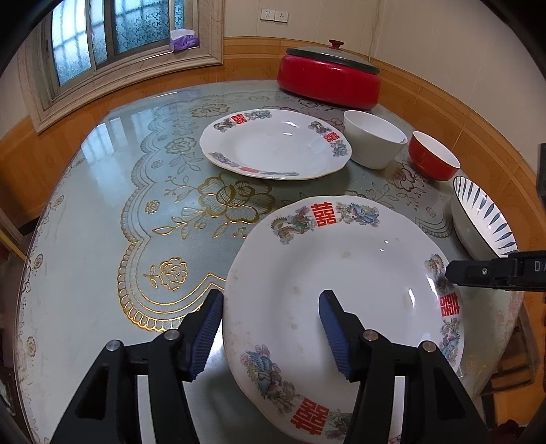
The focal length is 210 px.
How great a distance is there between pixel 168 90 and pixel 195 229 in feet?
4.12

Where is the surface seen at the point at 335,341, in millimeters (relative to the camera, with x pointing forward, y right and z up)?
(82, 29, -46)

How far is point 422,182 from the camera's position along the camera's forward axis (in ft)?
0.95

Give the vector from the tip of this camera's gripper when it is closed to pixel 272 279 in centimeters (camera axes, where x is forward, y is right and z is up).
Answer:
(0.8, 0.1, 0.7)

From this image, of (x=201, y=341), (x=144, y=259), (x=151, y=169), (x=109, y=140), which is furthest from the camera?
(x=109, y=140)

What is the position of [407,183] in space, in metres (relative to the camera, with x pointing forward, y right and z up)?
(0.280, 0.223, 0.088)

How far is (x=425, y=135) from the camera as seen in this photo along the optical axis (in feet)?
0.98

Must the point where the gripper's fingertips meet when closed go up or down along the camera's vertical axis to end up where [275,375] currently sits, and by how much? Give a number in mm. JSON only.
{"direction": "down", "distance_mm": 38}

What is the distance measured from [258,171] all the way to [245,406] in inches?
8.18

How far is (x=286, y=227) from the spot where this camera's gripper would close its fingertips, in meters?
0.05

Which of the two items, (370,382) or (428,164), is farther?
(428,164)

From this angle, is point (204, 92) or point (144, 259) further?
point (204, 92)

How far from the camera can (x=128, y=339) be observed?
129mm

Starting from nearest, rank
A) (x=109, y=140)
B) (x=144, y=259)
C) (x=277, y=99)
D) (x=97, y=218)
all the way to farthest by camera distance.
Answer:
(x=144, y=259) < (x=97, y=218) < (x=109, y=140) < (x=277, y=99)

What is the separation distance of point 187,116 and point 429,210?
1.596 ft

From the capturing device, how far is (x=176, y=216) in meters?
0.21

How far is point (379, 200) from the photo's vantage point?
0.808 ft

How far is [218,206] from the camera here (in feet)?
0.72

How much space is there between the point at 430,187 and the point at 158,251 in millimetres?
419

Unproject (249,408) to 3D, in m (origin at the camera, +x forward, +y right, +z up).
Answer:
(0.112, -0.015, -0.122)

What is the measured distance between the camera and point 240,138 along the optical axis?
0.28 meters

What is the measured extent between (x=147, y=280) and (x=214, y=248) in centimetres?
7.1

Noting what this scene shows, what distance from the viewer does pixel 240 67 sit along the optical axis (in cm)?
95.3

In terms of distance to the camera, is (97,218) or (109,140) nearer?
(97,218)

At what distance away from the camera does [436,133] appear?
0.85 m

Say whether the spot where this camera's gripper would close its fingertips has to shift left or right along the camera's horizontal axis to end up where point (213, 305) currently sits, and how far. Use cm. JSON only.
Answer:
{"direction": "left", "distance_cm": 2.9}

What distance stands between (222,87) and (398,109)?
1246 millimetres
